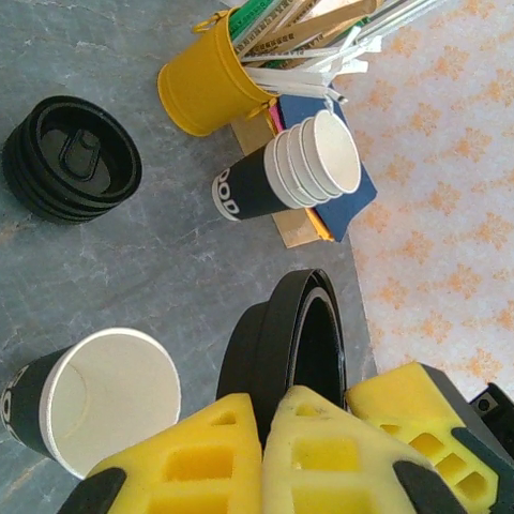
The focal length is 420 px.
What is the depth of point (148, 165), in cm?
44.2
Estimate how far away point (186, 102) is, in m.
0.461
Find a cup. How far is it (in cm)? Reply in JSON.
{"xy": [101, 395], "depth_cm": 32.6}
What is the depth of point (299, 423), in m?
0.075
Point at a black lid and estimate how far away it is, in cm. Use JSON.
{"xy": [286, 345], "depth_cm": 9.5}
